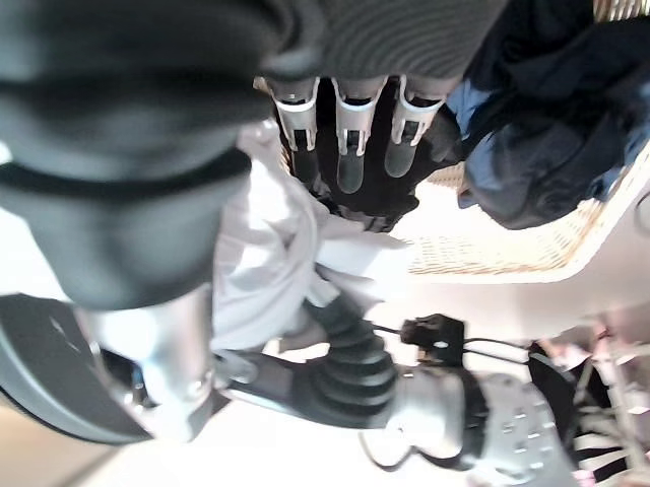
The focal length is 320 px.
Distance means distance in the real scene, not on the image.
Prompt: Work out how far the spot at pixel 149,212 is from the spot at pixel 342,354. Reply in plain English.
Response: The straight-line distance between the spot at pixel 149,212 and the spot at pixel 342,354 is 15.9 cm.

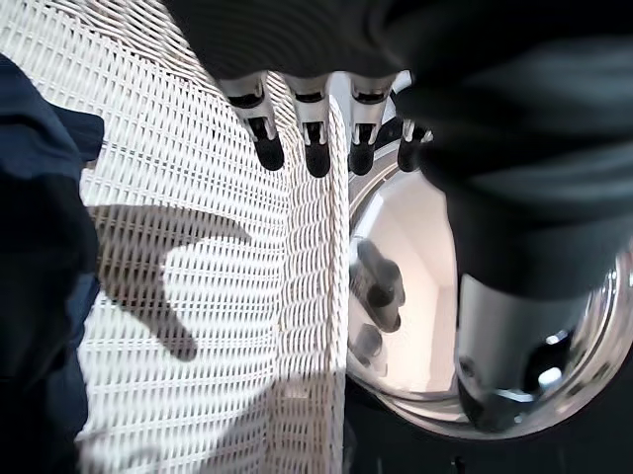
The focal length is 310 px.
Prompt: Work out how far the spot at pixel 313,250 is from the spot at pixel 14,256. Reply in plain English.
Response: The straight-line distance between the spot at pixel 313,250 and the spot at pixel 14,256 is 19.7 cm.

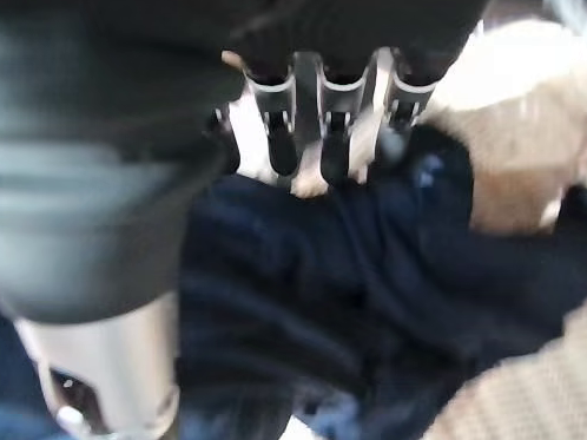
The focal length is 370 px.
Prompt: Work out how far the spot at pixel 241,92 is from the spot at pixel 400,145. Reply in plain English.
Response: The straight-line distance between the spot at pixel 241,92 and the spot at pixel 400,145 is 11.8 cm.

